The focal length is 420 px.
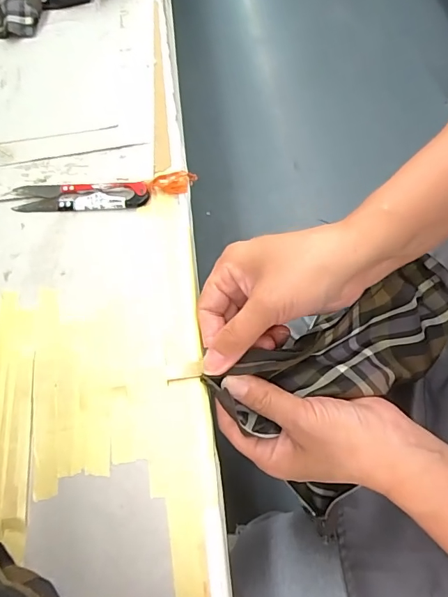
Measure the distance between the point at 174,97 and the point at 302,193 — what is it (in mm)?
1279

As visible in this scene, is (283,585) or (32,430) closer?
(32,430)

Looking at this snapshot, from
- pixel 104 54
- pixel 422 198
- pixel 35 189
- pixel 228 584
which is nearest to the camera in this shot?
pixel 228 584

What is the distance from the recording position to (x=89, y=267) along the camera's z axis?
0.296 m

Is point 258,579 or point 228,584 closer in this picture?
point 228,584

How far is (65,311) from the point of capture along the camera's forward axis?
0.278m

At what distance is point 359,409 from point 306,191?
143.7 cm

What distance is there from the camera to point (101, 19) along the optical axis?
415 millimetres

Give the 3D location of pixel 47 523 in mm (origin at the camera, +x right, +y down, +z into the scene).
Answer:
(-96, 122, 228)

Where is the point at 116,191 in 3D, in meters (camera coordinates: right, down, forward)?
(-0.082, -0.081, 0.321)

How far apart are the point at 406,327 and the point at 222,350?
14.8 cm

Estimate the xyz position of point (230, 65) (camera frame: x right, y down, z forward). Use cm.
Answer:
(2.3, -86.2, 155.6)

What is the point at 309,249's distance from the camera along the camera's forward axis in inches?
9.59

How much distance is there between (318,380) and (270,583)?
263mm

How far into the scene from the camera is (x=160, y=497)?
232 millimetres

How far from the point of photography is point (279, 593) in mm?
405

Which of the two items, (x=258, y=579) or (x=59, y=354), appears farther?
(x=258, y=579)

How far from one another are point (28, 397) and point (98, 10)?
15.21 inches

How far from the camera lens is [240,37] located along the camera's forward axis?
1.601 meters

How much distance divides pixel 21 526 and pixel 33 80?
36.6 cm

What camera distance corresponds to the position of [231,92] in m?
1.552

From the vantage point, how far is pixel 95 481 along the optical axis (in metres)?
0.236

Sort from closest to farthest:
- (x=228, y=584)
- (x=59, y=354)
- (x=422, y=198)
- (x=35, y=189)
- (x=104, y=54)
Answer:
(x=228, y=584), (x=422, y=198), (x=59, y=354), (x=35, y=189), (x=104, y=54)
